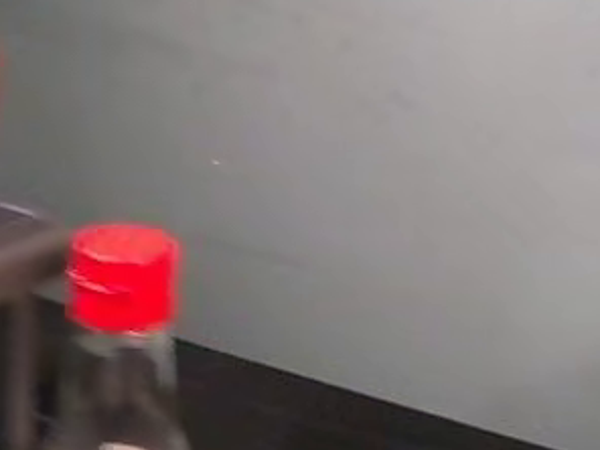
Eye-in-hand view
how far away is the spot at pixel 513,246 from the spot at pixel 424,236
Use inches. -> Close to 3.4 inches.
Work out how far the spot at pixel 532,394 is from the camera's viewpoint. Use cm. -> Close to 78.6 centimetres.
